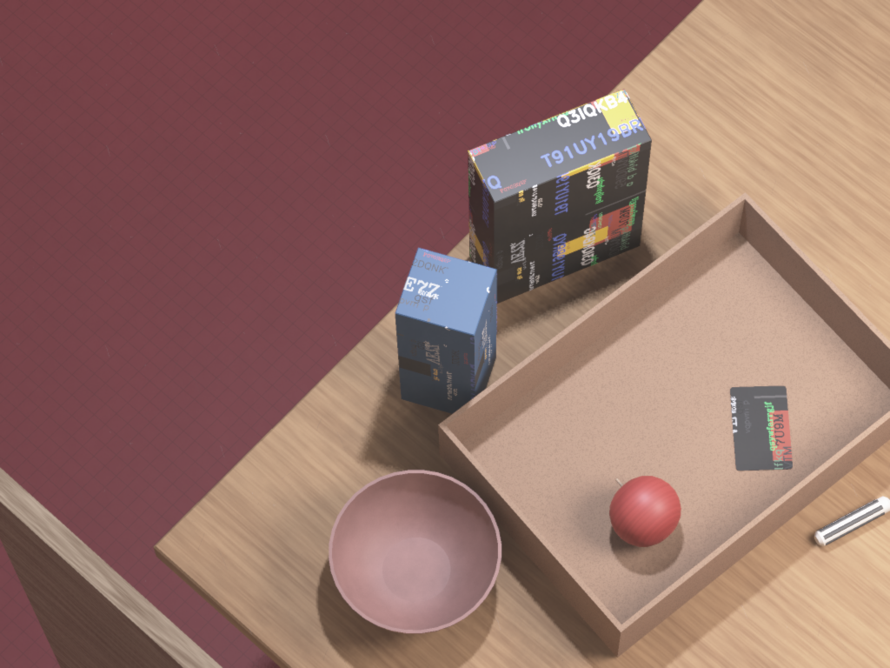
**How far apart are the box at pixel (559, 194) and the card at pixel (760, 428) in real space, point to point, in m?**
0.31

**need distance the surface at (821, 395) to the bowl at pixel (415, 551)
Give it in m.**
0.42

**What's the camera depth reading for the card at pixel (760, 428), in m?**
2.64

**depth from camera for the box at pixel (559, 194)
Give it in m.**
2.55

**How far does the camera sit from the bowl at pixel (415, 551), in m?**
2.60

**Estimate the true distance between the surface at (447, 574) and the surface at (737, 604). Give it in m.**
0.27

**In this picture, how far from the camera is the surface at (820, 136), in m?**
2.78

